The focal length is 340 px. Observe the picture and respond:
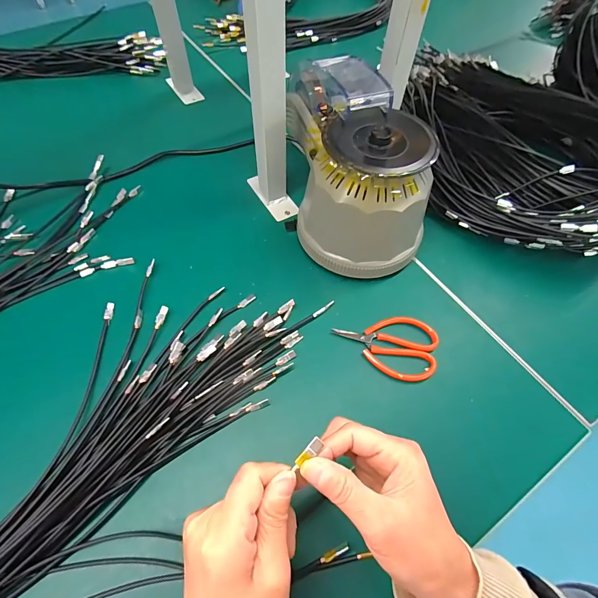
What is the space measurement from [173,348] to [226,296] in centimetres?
8.9

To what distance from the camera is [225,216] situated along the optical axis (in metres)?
0.488

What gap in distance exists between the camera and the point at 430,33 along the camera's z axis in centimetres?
123.6

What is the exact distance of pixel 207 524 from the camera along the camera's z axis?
0.627 ft

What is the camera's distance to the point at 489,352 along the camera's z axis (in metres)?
0.384

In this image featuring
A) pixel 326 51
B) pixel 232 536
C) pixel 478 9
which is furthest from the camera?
pixel 478 9

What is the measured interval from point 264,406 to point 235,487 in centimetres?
14.6

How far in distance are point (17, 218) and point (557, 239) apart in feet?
2.326

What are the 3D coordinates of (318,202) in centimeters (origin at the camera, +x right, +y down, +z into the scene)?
(2.2, -10.9, 38.5)

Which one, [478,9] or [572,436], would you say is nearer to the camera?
[572,436]

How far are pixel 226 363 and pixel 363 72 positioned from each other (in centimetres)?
36.3

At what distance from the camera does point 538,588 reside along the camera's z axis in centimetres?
23.0

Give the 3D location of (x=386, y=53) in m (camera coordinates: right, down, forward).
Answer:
(0.111, -0.311, 0.433)

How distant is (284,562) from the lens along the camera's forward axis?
0.196m

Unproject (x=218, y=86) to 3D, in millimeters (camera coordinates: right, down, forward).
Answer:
(-154, -405, 654)

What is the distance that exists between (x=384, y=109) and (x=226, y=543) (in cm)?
40.8

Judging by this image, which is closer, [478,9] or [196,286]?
[196,286]

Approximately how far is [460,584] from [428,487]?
0.052m

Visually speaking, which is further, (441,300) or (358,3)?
(358,3)

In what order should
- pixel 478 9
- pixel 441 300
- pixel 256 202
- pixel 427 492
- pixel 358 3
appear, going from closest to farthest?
pixel 427 492
pixel 441 300
pixel 256 202
pixel 358 3
pixel 478 9

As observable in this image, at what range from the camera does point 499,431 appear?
34.8 cm

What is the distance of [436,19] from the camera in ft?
3.911

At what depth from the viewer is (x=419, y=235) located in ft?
1.415
